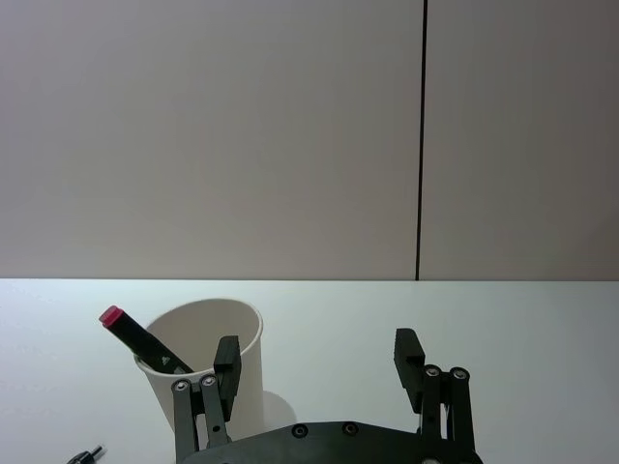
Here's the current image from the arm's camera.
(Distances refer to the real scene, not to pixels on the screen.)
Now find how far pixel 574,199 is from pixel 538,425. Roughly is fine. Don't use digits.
Twenty-seven centimetres.

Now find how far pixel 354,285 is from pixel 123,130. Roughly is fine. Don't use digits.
Thirty-seven centimetres.

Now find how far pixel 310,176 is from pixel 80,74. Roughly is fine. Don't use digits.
Thirty-one centimetres.

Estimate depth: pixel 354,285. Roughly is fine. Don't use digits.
Fifty-three centimetres.

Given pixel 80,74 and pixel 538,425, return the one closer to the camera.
Pixel 538,425.

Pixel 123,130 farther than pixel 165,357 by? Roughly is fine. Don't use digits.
Twenty-five centimetres.

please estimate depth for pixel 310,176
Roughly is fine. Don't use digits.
Forty-eight centimetres.

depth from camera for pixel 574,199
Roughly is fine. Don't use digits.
Forty-five centimetres.

